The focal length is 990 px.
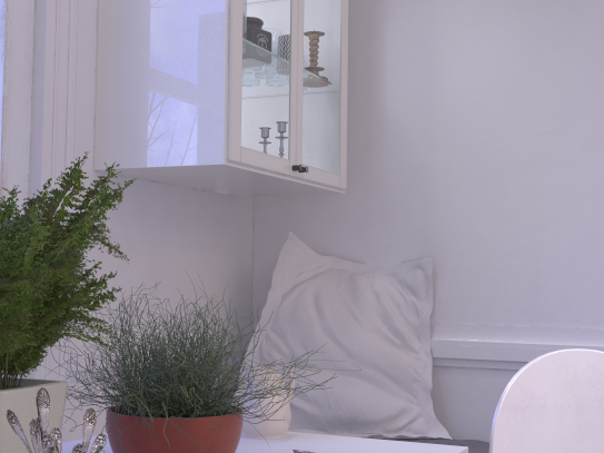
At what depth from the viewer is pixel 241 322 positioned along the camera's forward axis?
10.9 ft

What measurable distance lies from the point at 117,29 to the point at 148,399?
1193 mm

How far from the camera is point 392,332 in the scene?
3.10 m

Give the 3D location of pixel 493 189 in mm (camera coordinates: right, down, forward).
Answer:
(596, -115, 3093)

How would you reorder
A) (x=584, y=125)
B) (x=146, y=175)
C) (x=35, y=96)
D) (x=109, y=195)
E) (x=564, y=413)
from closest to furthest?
(x=109, y=195) → (x=564, y=413) → (x=35, y=96) → (x=146, y=175) → (x=584, y=125)

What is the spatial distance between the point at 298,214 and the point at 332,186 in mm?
343

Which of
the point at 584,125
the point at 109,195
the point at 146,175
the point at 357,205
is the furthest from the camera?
the point at 357,205

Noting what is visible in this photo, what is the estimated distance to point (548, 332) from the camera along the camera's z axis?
300 centimetres

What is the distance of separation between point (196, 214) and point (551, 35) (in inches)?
48.2

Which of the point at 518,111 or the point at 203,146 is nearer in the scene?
the point at 203,146

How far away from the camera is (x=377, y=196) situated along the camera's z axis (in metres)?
3.24

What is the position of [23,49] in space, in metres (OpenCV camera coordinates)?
(-0.67, -0.43, 2.36)

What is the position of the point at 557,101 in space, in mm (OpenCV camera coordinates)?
(780, -381, 3030)

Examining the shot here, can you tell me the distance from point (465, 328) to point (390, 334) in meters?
0.23

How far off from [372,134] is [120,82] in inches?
39.7

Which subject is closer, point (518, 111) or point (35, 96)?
point (35, 96)

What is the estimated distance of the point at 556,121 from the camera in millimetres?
3029

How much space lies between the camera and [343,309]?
3.11 metres

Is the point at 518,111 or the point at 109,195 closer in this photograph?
the point at 109,195

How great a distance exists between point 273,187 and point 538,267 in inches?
33.3

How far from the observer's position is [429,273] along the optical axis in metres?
3.13

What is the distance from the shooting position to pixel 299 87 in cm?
281

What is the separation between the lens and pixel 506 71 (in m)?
3.10
